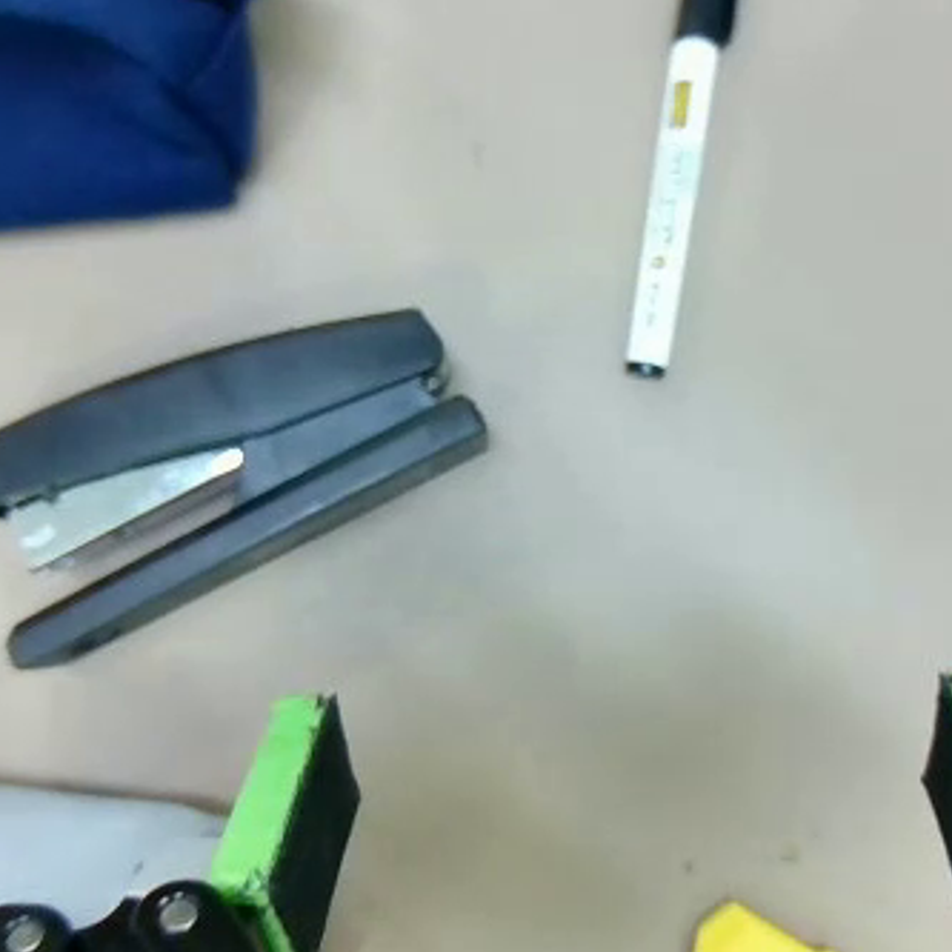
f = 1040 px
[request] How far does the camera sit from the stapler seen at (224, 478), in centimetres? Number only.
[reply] 22.5
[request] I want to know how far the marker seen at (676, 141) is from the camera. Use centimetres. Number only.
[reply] 25.6
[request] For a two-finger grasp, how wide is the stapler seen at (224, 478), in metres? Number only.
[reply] 0.050
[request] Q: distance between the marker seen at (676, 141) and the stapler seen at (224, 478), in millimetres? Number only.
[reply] 138
